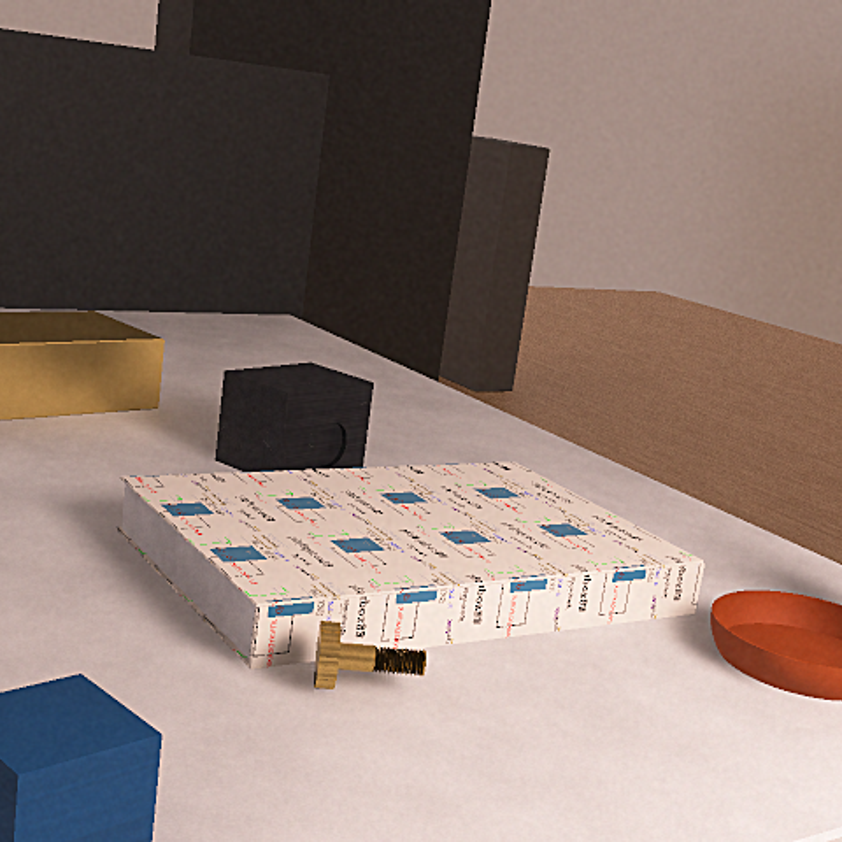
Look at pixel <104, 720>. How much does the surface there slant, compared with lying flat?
0°
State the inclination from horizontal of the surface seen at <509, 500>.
0°
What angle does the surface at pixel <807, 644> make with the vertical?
90°
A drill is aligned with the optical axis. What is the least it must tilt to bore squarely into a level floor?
76°
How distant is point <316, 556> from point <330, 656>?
8 centimeters
